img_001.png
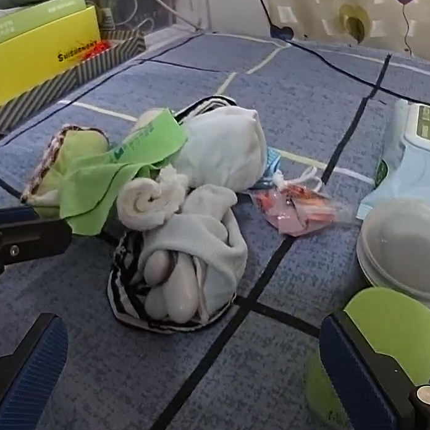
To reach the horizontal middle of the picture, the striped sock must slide right.
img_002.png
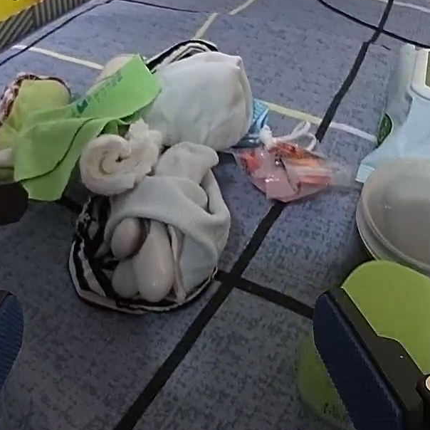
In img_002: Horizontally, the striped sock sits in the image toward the left.
